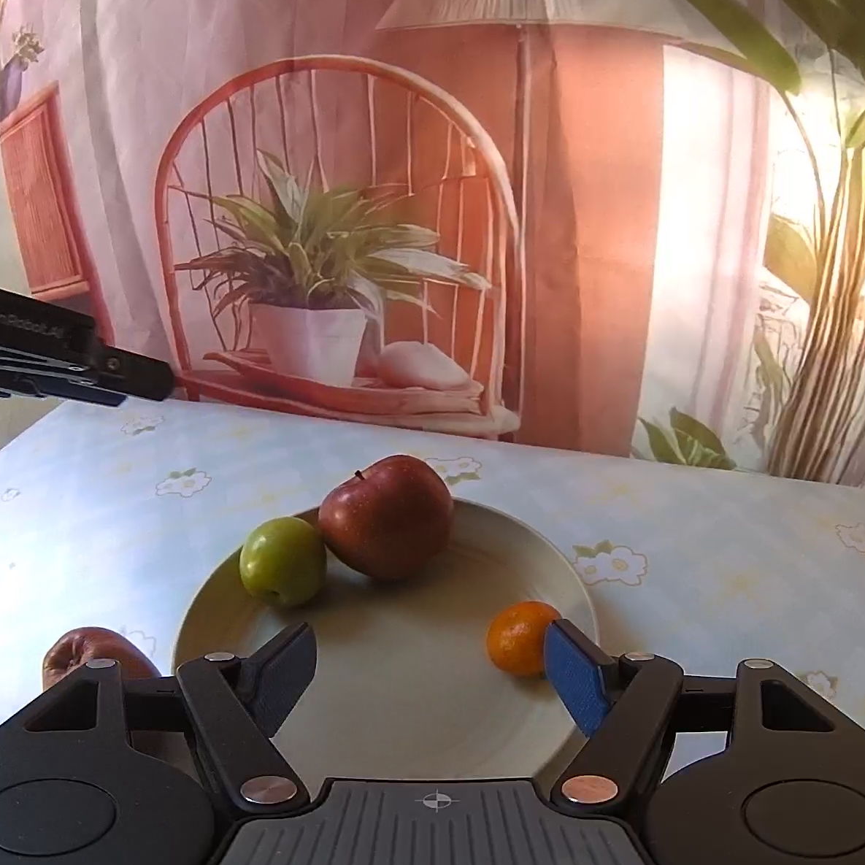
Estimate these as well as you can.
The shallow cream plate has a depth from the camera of 0.235 meters.
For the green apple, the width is 0.044 meters.
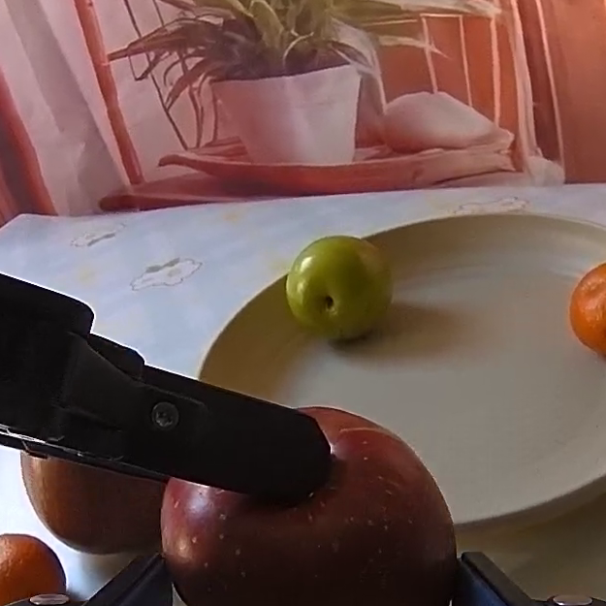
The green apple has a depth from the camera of 0.296 meters.
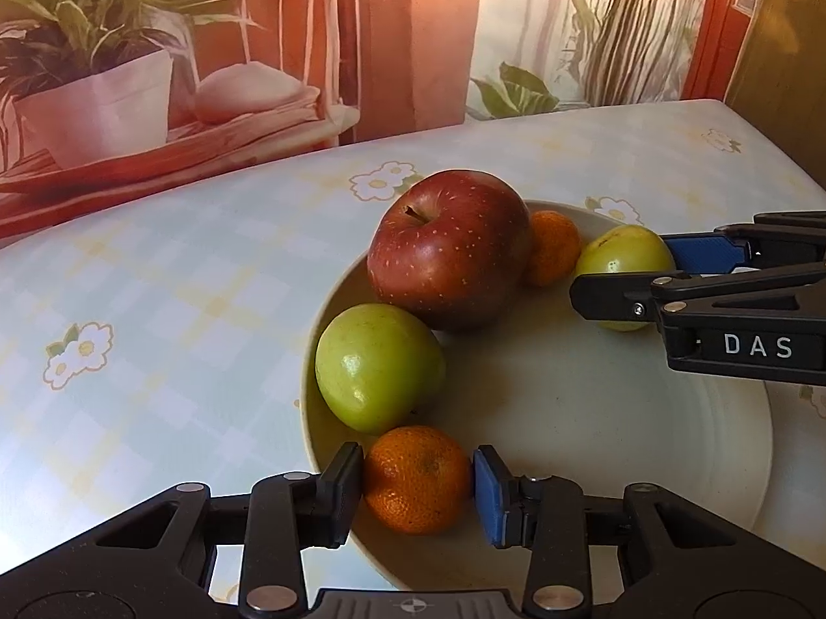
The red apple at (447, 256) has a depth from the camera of 0.171 meters.
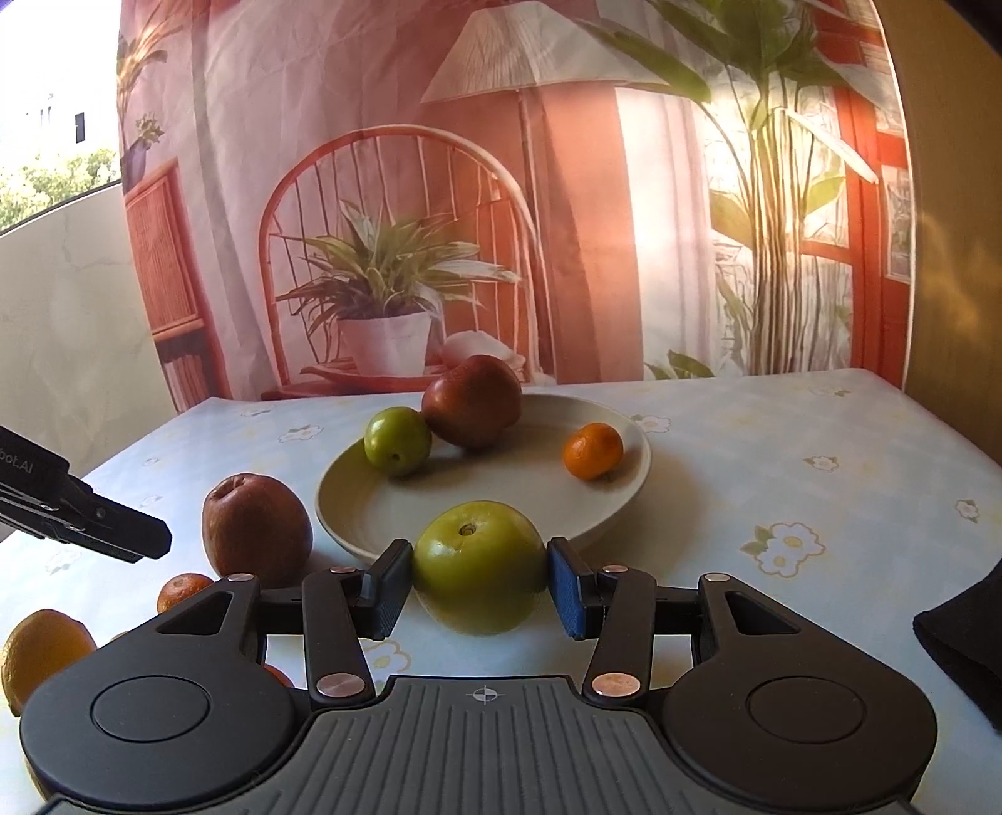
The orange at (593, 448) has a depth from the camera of 0.258 meters.
